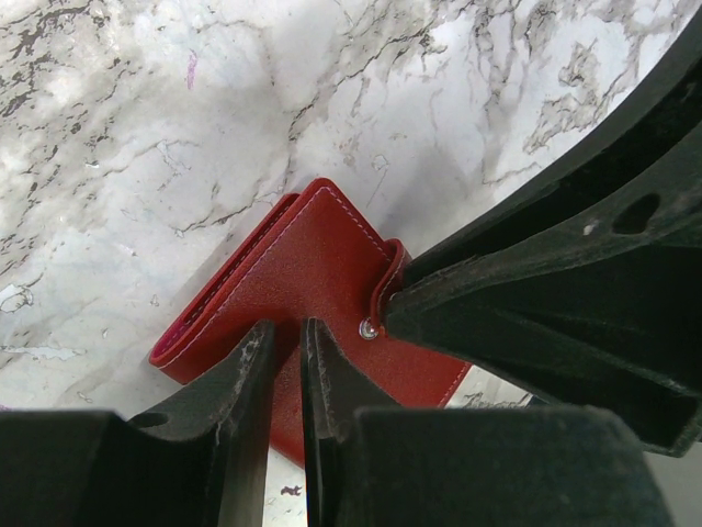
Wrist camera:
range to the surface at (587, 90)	25.4 cm.
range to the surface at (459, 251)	14.5 cm.
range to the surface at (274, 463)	17.6 cm.
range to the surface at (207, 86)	14.3 cm.
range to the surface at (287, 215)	15.2 cm.
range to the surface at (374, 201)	18.6 cm.
